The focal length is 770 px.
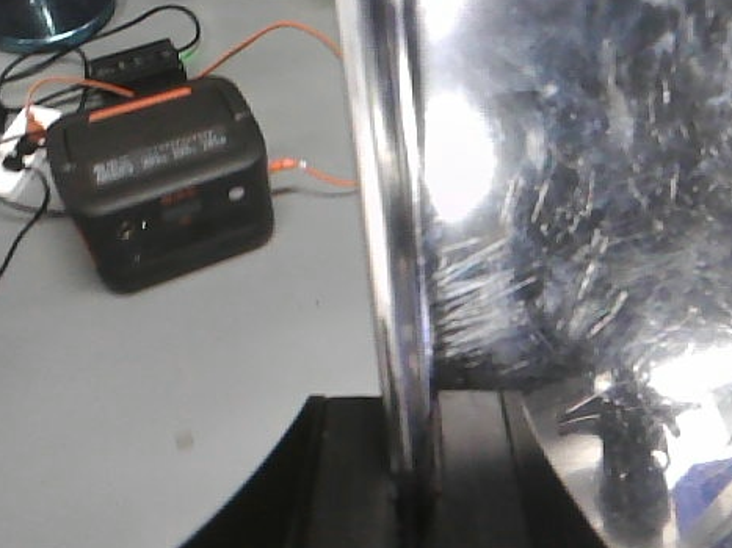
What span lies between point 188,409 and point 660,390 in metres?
1.189

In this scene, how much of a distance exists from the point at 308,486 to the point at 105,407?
4.144ft

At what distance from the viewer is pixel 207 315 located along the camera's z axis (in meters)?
1.382

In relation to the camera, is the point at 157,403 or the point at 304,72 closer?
the point at 157,403

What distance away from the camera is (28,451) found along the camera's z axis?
1.248 meters

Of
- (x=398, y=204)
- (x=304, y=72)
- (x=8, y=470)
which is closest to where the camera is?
(x=398, y=204)

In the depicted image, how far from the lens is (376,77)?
13.2 centimetres

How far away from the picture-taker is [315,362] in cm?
135.9

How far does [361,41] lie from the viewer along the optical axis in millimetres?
130

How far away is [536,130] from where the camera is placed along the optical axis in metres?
0.147

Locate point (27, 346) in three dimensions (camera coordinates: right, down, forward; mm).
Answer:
(-564, 120, 1338)

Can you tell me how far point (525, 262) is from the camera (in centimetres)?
15.2

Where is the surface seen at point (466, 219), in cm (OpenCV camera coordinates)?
(1.9, -1.0, 14.8)

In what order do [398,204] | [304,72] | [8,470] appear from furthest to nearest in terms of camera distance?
[304,72] → [8,470] → [398,204]

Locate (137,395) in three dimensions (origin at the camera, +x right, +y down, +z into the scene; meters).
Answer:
(-0.369, 0.195, 1.292)

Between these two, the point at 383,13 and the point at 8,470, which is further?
the point at 8,470

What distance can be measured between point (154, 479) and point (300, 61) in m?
0.990

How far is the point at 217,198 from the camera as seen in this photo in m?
1.372

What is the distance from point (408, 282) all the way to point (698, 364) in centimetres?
7.7

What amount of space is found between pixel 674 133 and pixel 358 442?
0.320 ft

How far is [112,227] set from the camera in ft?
4.488

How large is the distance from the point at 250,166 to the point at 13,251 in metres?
0.472
